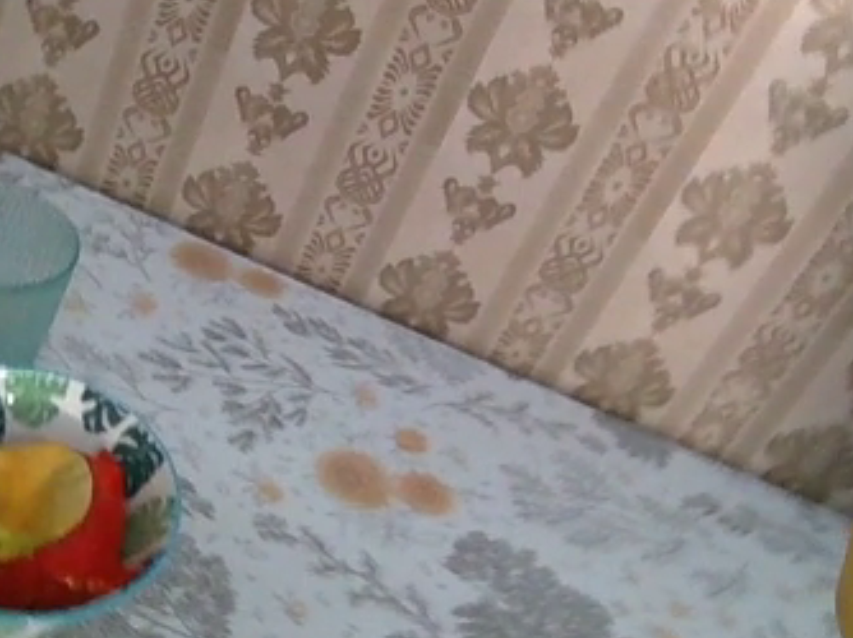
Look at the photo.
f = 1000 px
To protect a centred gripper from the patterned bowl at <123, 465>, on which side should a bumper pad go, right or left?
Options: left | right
left

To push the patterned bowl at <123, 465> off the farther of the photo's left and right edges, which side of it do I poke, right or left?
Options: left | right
left

